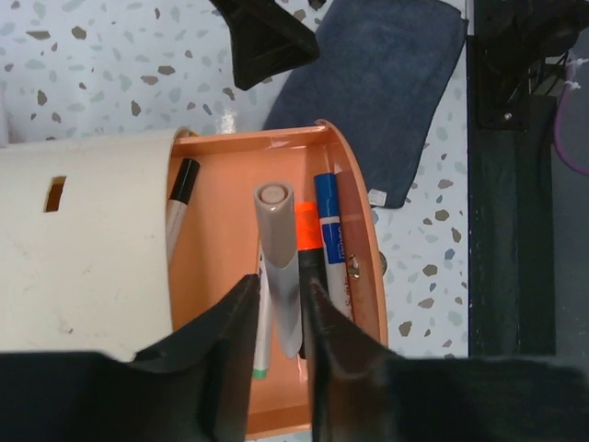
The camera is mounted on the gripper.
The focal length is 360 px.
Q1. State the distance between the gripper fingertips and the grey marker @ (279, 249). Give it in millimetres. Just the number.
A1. 23

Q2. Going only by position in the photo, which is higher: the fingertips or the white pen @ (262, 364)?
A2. the fingertips

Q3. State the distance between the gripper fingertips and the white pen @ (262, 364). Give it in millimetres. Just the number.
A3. 112

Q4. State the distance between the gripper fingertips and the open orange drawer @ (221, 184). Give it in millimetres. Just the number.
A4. 123

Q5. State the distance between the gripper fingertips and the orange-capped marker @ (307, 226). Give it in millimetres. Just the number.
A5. 98

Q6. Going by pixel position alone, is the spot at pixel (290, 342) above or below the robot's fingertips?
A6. below

